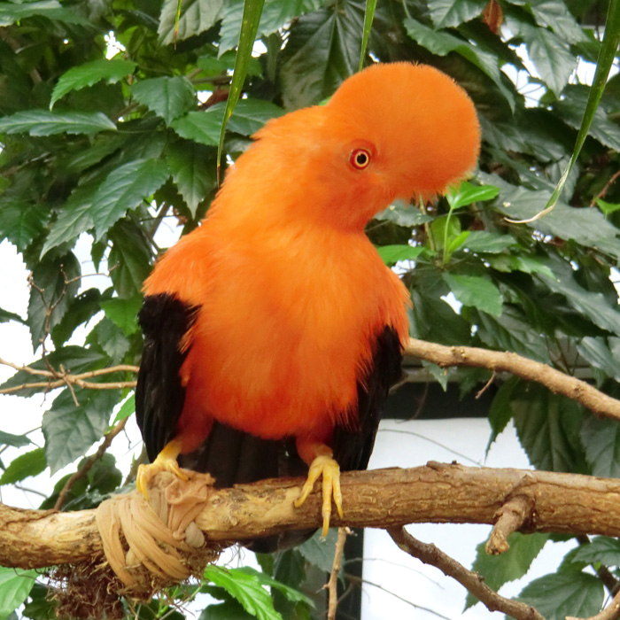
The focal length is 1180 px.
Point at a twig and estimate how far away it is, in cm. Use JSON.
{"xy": [89, 463], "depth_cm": 87.7}
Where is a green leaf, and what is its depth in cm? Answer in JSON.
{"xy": [460, 48], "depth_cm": 75.3}
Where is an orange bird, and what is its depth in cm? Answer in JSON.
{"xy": [296, 290], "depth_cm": 57.0}
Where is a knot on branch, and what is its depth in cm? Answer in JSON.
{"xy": [156, 534], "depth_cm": 58.7}
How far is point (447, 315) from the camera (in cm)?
78.6
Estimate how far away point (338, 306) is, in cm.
57.7
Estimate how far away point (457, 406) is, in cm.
117.5
